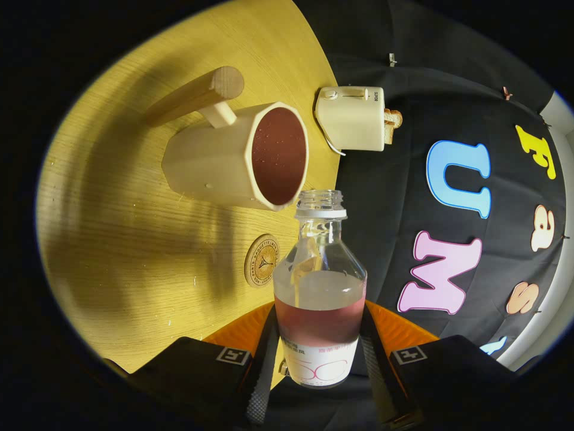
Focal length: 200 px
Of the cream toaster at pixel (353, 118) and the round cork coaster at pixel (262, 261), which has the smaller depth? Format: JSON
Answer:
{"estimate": "round cork coaster"}
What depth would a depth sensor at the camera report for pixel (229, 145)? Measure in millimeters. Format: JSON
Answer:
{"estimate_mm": 89}
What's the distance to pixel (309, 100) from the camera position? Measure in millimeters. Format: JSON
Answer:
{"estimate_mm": 369}
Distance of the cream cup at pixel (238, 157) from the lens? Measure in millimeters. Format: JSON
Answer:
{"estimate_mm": 87}
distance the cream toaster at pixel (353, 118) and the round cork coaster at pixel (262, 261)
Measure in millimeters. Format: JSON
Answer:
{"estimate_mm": 362}
